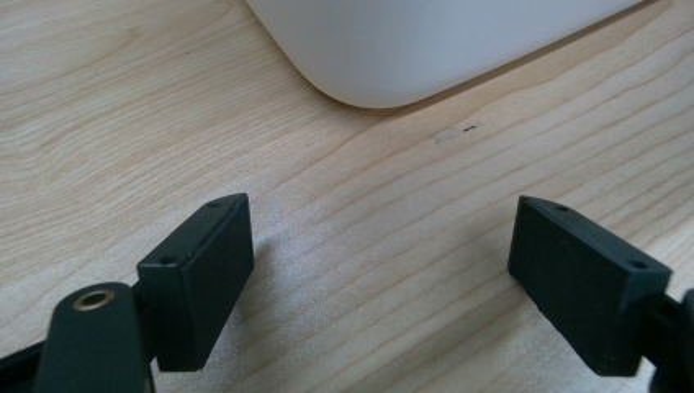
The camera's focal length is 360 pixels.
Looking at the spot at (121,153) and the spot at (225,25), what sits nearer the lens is the spot at (121,153).
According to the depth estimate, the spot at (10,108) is 131 mm from the camera.
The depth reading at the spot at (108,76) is 139 mm.
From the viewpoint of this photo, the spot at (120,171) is 118 mm away.
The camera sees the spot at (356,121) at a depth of 129 mm.
